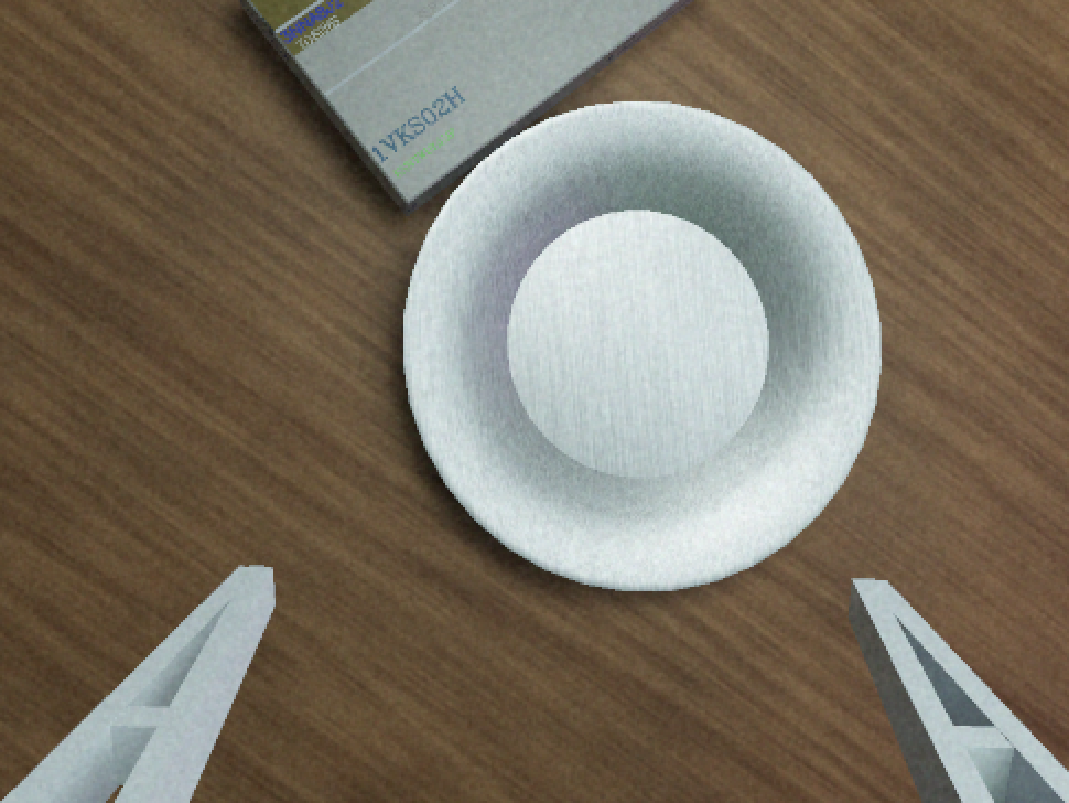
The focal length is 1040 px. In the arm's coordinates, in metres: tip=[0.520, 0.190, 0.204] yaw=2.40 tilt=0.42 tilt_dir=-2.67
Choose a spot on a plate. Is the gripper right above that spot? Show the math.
Plate: at (642, 347)
Where the gripper would land: (455, 455)
Gap right in the picture ≈ 0.070 m
Gap up in the picture ≈ 0.039 m
Picture right, in the arm's axes = (cos(yaw), sin(yaw)) = (cos(2.40), sin(2.40)) = (-0.737, 0.675)
Picture up, in the arm's axes = (-sin(yaw), cos(yaw)) = (-0.675, -0.737)
Move = gap right × picture right + gap up × picture up = 0.070 × (-0.737, 0.675) + 0.039 × (-0.675, -0.737) = (-0.078, 0.019) m
Goal = tip + move = (0.520, 0.190) + (-0.078, 0.019) = (0.442, 0.209) m
Length of the move = √((-0.078)² + 0.019²) = 0.080 m
Lined up (within 0.02 m)? 0.080 ≥ 0.02, so no
